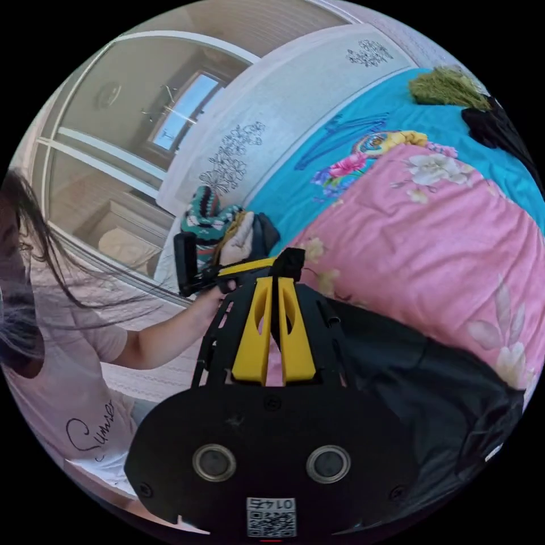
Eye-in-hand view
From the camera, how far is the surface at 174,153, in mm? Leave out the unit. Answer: 695
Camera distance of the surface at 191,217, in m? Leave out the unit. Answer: 0.425
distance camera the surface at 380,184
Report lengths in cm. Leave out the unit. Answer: 27.1
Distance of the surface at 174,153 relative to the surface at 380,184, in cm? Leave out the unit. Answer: 112.0
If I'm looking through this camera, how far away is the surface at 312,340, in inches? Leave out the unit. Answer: 2.8
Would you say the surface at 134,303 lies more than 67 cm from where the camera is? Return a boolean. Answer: True
